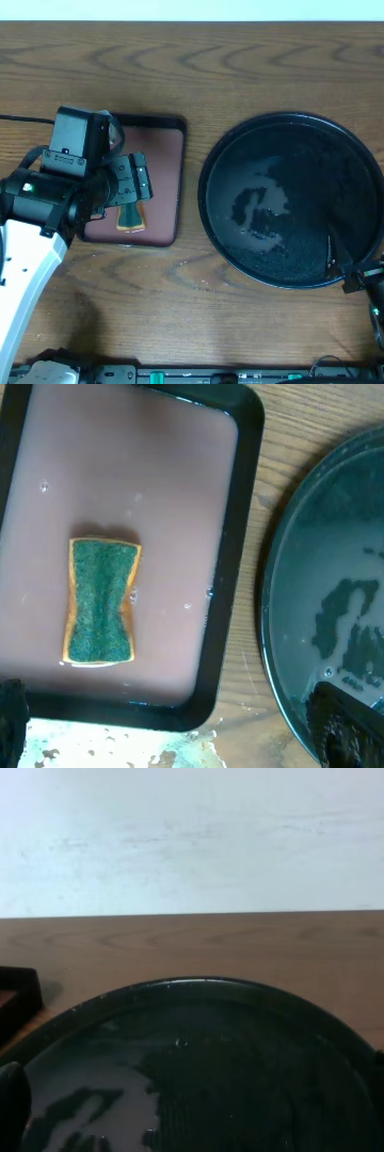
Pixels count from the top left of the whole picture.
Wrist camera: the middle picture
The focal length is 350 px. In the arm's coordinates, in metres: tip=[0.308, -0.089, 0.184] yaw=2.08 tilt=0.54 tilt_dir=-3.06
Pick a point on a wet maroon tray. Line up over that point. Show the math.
Wet maroon tray: at (16, 533)
Going straight down, the gripper lands at: (112, 629)
Gap right in the image ~ -0.072 m
Gap up in the image ~ 0.071 m
Image right, in the arm's axes = (cos(yaw), sin(yaw)) = (cos(2.08), sin(2.08)) = (-0.487, 0.873)
Image up, in the arm's axes = (-sin(yaw), cos(yaw)) = (-0.873, -0.487)
Move = gap right * image right + gap up * image up = -0.072 * (-0.487, 0.873) + 0.071 * (-0.873, -0.487) = (-0.027, -0.097) m
Target = tip + move = (0.308, -0.089) + (-0.027, -0.097) = (0.281, -0.186) m
Distance to move = sqrt((-0.027)**2 + (-0.097)**2) = 0.101 m
Lined up already (within 0.02 m)? 0.101 >= 0.02, so no
